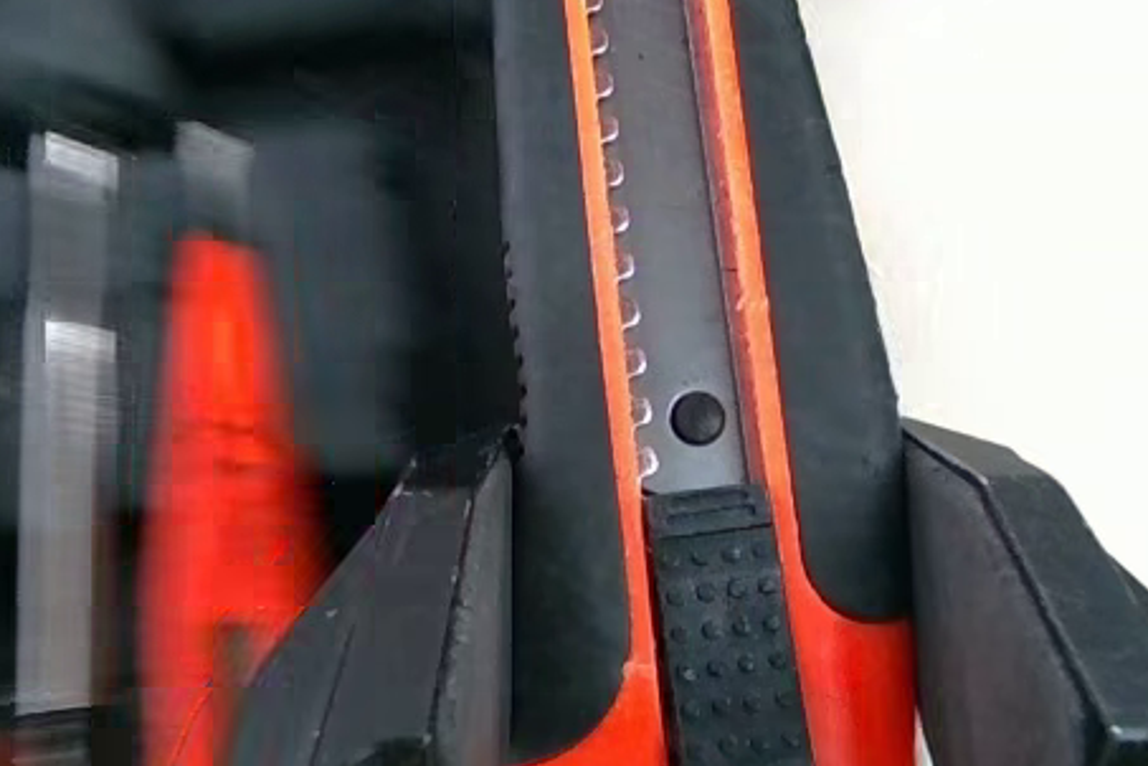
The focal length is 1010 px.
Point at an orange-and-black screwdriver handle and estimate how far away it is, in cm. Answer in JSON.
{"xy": [700, 579], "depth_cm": 9.0}
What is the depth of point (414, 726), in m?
0.061
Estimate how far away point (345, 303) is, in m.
0.120
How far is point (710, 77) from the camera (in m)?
0.104
